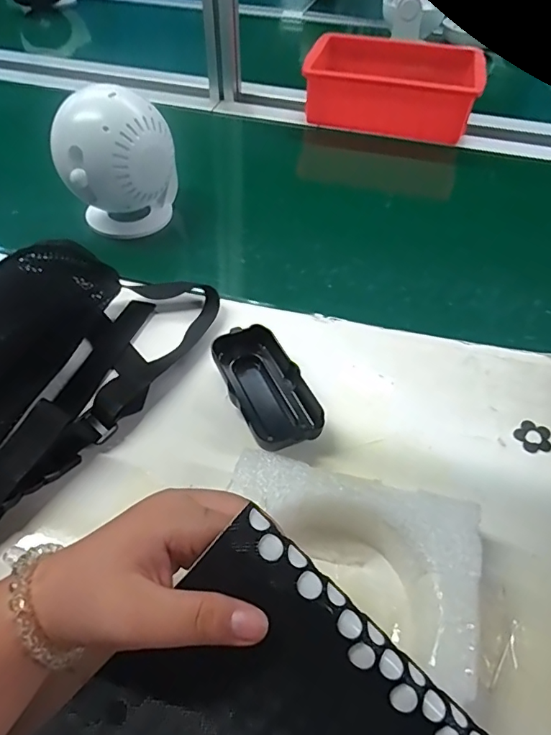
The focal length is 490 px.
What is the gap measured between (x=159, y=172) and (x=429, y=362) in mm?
322

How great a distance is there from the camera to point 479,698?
0.845ft

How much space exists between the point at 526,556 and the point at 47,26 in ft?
4.411

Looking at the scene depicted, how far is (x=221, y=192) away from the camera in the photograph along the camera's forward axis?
820 mm

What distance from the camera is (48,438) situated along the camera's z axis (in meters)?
0.308

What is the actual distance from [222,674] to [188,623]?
34 mm

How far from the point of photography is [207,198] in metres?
0.829

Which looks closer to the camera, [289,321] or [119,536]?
[119,536]

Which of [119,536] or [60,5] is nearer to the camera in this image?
[119,536]

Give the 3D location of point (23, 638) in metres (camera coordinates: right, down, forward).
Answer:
(-0.108, 0.117, 0.210)

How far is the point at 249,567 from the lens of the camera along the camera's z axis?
20.3 centimetres

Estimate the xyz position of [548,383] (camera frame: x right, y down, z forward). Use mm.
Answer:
(221, 13, 395)

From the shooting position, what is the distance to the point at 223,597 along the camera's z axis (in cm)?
20.5

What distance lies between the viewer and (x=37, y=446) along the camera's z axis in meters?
0.304

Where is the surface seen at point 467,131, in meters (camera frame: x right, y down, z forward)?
(0.269, -0.331, 0.687)

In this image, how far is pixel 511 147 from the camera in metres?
0.661

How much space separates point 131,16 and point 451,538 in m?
1.466

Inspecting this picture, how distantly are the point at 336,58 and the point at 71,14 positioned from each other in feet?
2.466

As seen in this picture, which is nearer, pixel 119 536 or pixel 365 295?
pixel 119 536

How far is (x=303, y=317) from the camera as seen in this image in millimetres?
439

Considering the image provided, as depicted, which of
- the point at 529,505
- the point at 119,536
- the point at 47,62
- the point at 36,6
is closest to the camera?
the point at 119,536

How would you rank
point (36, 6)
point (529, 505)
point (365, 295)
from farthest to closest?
1. point (36, 6)
2. point (365, 295)
3. point (529, 505)

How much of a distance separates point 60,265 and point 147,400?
4.89 inches
